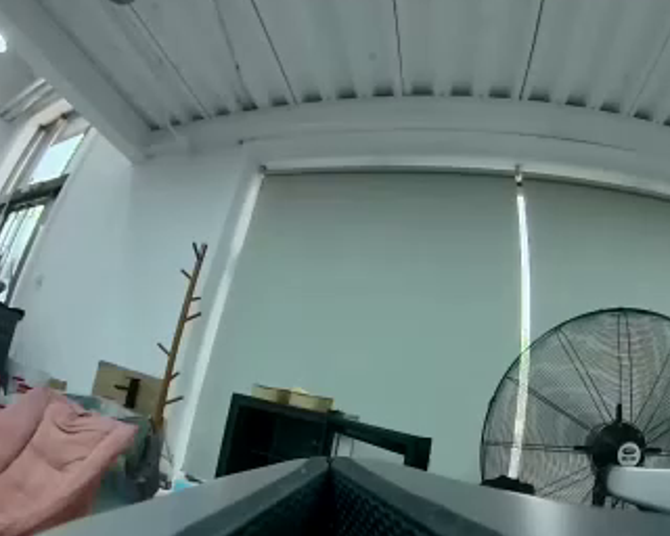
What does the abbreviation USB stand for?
Universal Serial Bus
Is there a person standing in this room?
No, there is no person in view.
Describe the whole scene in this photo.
This is a room with white walls and a ribbed white ceiling, seen from a low angle. Large pale blinds cover the far side, with a big black fan on the right. On the left are a wooden coat stand, something covered in pink fabric and a window high on the wall.
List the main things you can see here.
Fan, coat stand, blinds, pink fabric, black furniture, window
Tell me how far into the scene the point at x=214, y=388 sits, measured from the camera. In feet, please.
5.4 feet
